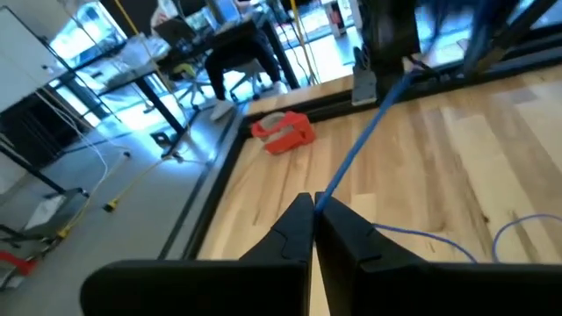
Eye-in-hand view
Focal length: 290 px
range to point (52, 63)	3.8 m
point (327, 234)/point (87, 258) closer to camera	point (327, 234)
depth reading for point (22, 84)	3.5 m
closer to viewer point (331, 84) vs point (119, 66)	point (331, 84)
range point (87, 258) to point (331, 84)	2.4 m
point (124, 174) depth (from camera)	3.0 m
